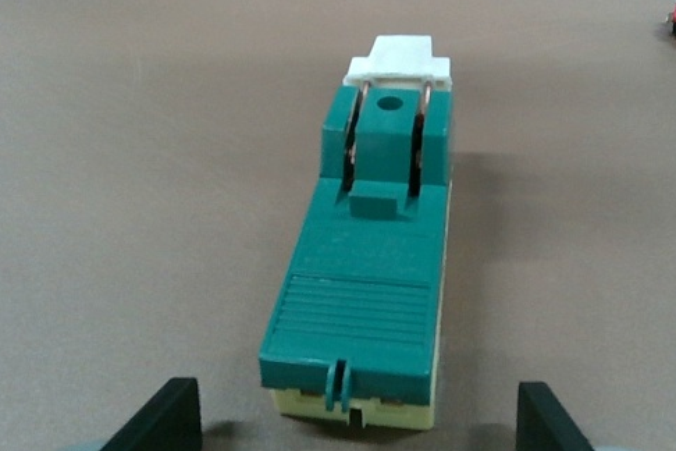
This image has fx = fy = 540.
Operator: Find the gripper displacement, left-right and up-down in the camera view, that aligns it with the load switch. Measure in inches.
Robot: Aligning the claw with the load switch in the end effector's frame takes 0.1 inches to the right and 1.8 inches up.
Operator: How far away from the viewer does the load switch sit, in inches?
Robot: The distance from the camera to the load switch is 6.0 inches.
